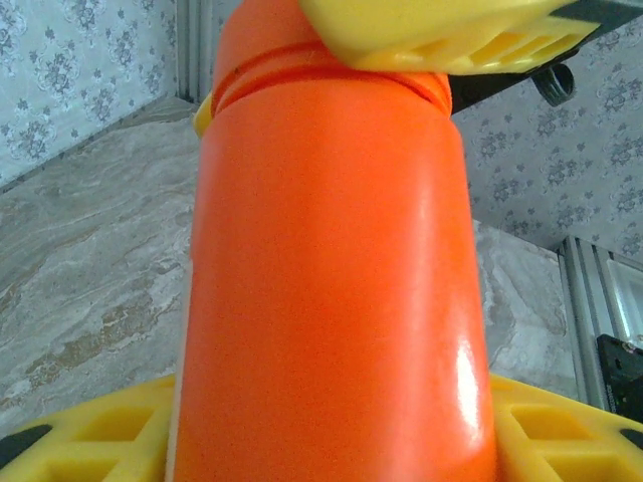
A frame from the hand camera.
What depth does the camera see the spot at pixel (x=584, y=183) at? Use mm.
From where the picture was taken, the spot at pixel (x=584, y=183) is about 619 mm away.
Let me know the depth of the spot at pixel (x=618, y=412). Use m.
Looking through the camera, the spot at pixel (x=618, y=412) is about 0.44 m away.
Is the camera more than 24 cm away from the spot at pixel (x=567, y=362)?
Yes.
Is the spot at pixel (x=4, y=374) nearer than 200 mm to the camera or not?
No.
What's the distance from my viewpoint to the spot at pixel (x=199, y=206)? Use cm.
The spot at pixel (x=199, y=206) is at a depth of 7 cm.
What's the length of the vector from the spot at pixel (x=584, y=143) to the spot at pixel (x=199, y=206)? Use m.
The distance from the spot at pixel (x=584, y=143) to the spot at pixel (x=199, y=206) is 0.67 m.
